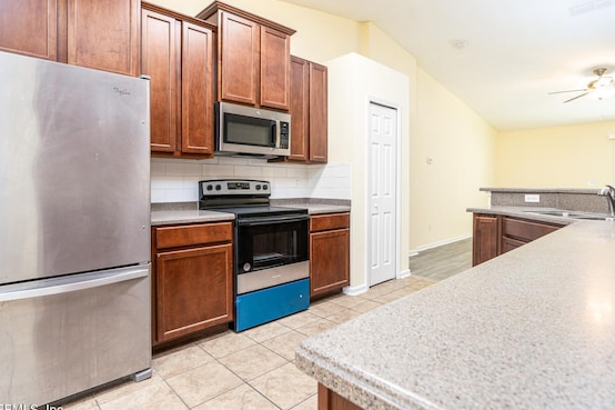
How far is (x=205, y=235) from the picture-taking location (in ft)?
8.05

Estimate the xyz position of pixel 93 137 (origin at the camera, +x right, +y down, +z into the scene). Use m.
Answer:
(-1.13, -0.36, 1.78)

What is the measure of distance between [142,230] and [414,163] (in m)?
4.65

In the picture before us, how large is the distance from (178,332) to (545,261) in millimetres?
2162

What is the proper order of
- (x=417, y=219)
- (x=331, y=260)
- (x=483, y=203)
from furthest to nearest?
(x=483, y=203) > (x=417, y=219) > (x=331, y=260)

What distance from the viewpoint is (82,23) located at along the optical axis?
6.47 ft

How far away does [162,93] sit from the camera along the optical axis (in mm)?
2435

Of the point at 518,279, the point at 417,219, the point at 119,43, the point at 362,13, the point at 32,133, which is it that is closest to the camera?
the point at 518,279

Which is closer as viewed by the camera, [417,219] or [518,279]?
[518,279]

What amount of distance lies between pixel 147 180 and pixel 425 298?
174cm

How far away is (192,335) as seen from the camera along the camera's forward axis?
8.47 ft

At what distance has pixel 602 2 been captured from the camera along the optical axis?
11.9 ft

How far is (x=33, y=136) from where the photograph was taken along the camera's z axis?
160 centimetres

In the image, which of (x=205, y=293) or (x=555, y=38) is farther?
(x=555, y=38)

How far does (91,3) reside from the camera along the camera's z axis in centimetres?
200

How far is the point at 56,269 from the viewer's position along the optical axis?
1.69m

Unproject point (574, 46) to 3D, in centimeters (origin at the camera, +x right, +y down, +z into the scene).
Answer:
(351, -210, 462)

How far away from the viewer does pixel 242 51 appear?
284 cm

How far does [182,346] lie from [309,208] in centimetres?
163

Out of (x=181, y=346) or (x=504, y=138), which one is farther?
(x=504, y=138)

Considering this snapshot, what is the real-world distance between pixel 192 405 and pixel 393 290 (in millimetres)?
2503

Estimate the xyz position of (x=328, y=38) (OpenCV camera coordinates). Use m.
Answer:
(0.24, -2.02, 4.14)

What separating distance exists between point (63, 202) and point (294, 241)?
1819mm
